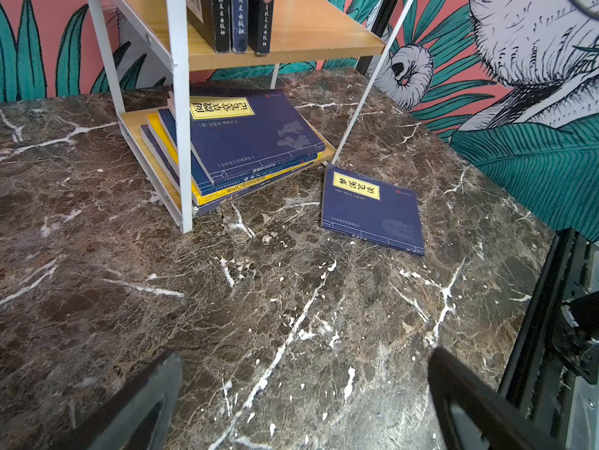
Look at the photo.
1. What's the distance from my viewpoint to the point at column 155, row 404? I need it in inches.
3.2 inches, roughly.
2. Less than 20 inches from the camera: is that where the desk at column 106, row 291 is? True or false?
true
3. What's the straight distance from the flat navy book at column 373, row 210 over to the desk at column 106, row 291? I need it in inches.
I'd say 15.2 inches.
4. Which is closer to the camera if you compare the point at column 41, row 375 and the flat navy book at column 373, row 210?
the point at column 41, row 375
